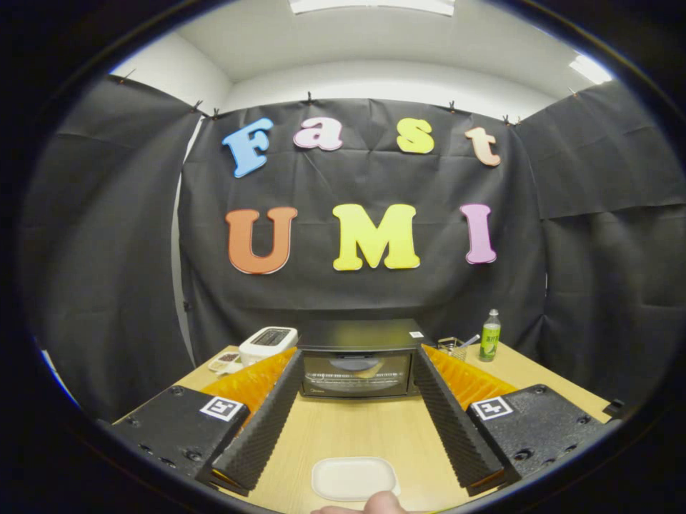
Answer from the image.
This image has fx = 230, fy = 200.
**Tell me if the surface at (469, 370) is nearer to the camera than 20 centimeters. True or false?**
true

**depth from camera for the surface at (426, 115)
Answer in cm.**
From the viewpoint of this photo, the surface at (426, 115) is 100.5 centimeters away.

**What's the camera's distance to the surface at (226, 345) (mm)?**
Seen from the camera, the surface at (226, 345) lies at a depth of 908 millimeters.

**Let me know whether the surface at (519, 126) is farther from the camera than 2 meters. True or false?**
false

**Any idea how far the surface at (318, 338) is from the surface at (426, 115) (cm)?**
Measured point to point, the surface at (318, 338) and the surface at (426, 115) are 132.7 centimeters apart.

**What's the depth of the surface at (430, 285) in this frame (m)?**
From the viewpoint of this photo, the surface at (430, 285) is 0.880 meters away.

